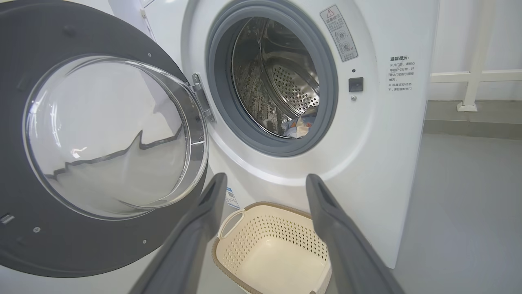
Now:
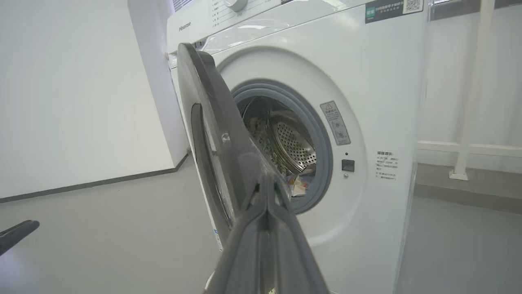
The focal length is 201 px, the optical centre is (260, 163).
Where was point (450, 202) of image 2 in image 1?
[458, 136]
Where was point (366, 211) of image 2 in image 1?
[377, 133]
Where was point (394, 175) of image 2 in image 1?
[409, 84]
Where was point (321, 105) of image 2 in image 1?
[321, 13]
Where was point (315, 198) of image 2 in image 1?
[320, 131]
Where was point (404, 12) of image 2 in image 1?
out of view
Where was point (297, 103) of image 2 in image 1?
[293, 17]
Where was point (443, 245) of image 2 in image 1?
[452, 177]
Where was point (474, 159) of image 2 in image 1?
[485, 88]
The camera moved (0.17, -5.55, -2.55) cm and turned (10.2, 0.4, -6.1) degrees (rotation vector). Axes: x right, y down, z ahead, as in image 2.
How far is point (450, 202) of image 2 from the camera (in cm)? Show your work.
In image 1: (458, 136)
Lens distortion: too large to triangulate
Estimated depth ≈ 90.4 cm
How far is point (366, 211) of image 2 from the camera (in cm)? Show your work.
In image 1: (377, 133)
Lens distortion: small
Without the rotation = (377, 133) rotated by (-10.2, -0.4, 6.1) degrees = (375, 181)
Shift in y = 181 − 211 = -30 px
Pixels from centre = 181 − 163 = 18 px
Depth = (focal length × move down − pixels from centre × move ahead) ÷ shift = (201 × (-5.55) − 18 × (-2.55)) ÷ (-30) = (-1115.55 − (-45.9)) ÷ (-30) = -1069.65 ÷ (-30) = 35.7 cm
